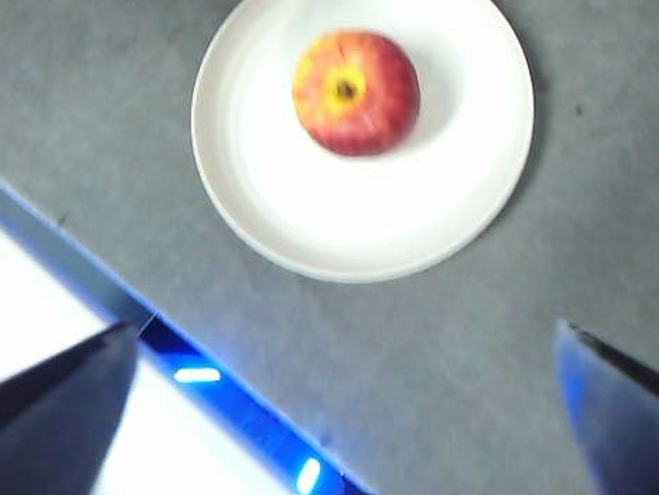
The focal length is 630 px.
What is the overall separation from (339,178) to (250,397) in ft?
0.466

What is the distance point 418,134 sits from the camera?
374 millimetres

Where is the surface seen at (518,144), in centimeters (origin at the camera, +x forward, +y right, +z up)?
(35.1, 10.7, 5.8)

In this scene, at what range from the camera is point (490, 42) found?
1.189ft

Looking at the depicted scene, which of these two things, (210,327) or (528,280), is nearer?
(528,280)

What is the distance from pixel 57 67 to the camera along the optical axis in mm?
424

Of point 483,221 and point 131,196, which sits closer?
point 483,221

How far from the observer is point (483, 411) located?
362 millimetres

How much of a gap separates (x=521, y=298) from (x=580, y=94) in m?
0.127

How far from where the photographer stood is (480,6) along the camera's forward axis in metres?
0.361

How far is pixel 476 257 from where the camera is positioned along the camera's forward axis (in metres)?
0.369

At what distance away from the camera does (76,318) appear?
0.406 meters

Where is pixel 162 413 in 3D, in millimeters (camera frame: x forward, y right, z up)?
(392, -100, -100)

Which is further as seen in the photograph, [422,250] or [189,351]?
[189,351]

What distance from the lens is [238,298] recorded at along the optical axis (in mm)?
391

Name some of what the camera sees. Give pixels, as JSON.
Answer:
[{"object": "blue light strip", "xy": [183, 358]}]

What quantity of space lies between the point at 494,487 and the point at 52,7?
1.355 feet

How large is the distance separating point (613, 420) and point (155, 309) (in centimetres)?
33.5
